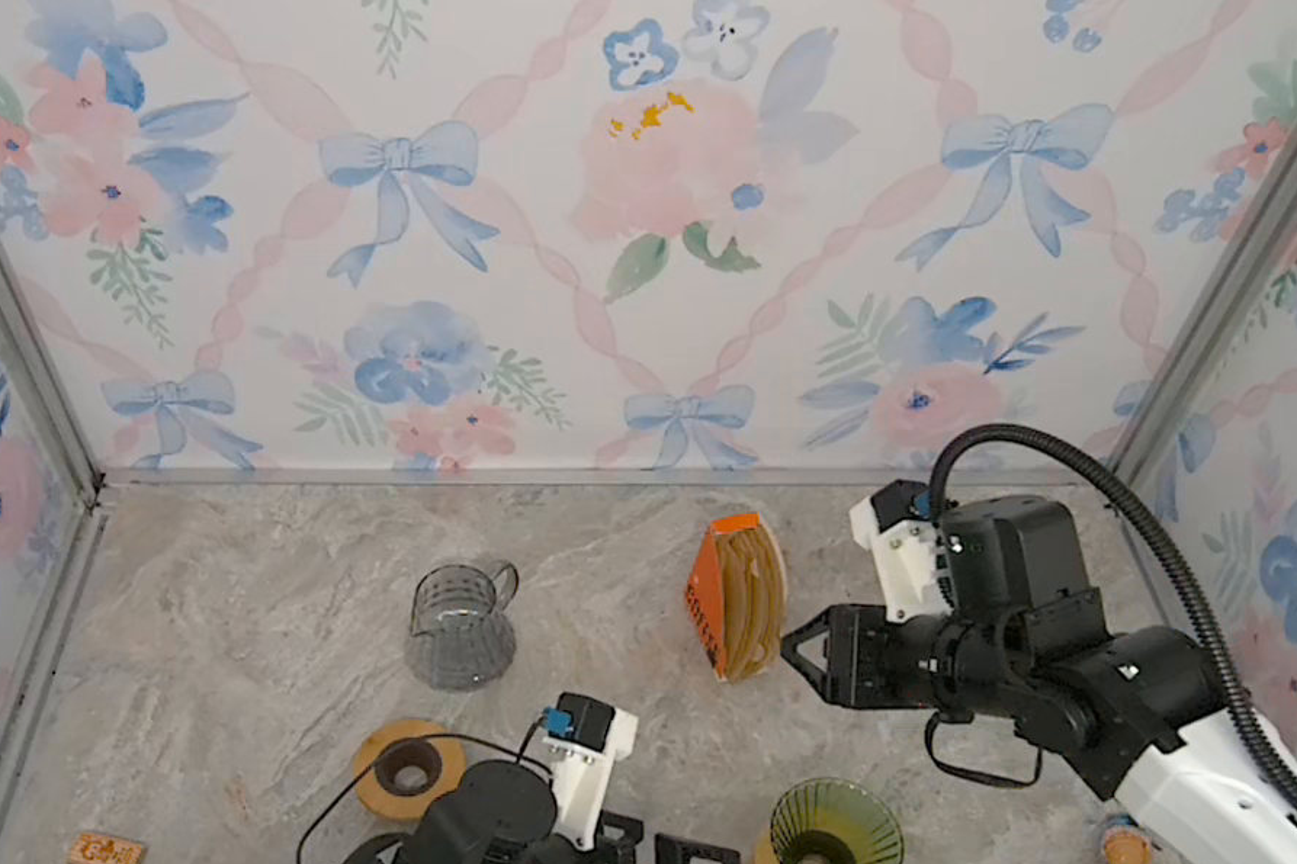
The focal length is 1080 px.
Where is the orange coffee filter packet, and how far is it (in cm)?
(738, 591), 105.1 cm
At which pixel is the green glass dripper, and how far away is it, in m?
(834, 841), 0.849 m
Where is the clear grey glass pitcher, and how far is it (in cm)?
(462, 632), 100.7 cm
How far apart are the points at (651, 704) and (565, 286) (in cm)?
43.0
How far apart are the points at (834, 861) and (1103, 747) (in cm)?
34.6
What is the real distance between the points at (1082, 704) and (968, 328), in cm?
71.4
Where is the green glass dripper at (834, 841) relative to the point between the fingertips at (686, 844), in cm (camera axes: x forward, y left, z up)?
10.6, -13.0, -2.3
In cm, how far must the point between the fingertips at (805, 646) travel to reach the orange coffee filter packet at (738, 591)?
26.4
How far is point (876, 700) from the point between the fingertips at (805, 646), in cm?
10.6
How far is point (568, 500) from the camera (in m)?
1.234
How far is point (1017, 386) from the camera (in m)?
1.194
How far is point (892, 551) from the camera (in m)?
0.711
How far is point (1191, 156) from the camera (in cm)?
100.0
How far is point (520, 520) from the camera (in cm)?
121.5
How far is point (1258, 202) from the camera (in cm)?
101.6
